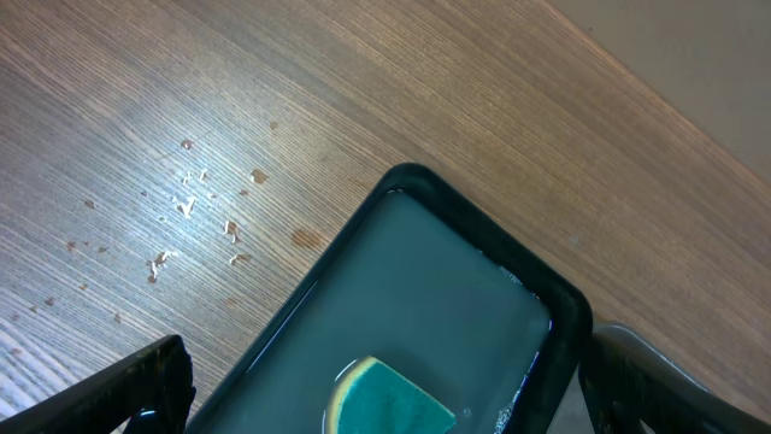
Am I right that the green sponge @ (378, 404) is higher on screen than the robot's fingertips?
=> no
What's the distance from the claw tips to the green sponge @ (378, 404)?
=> 161mm
